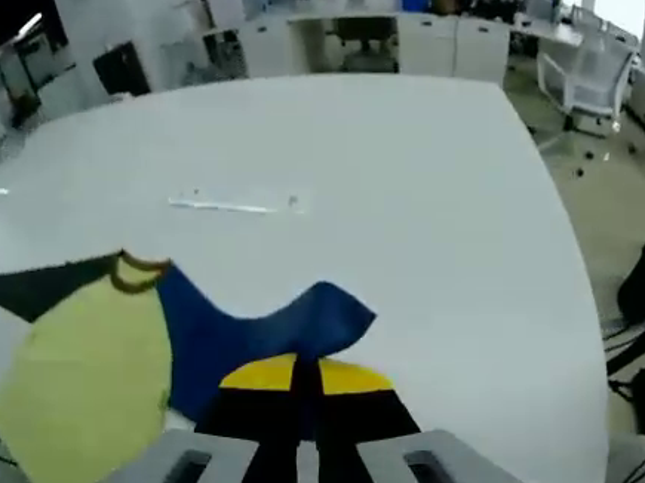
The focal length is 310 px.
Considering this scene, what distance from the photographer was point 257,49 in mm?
1999

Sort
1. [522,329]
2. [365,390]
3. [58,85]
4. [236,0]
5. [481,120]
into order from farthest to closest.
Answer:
[236,0], [58,85], [481,120], [522,329], [365,390]

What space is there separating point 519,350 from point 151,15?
328.3cm

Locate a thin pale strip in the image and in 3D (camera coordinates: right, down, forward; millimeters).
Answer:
(236,208), at (-145, -56, 516)

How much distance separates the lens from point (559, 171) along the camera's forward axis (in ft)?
5.21

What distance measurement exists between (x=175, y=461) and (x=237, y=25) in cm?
252.8

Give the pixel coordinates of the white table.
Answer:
[402, 190]

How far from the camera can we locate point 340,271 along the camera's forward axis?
0.41 meters

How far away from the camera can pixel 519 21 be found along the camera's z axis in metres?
1.49

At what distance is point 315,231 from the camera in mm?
464

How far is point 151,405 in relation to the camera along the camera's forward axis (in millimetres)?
303

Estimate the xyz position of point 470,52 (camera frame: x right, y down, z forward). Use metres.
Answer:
(1.029, -1.255, 1.675)

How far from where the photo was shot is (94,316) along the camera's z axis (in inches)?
15.34

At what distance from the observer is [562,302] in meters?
0.33

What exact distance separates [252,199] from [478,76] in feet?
6.78

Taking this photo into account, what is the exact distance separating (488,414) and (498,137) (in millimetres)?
553

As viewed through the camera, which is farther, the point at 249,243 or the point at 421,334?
the point at 249,243

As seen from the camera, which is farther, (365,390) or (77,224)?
(77,224)

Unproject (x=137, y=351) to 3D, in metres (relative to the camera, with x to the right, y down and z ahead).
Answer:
(-0.246, 0.154, 0.351)
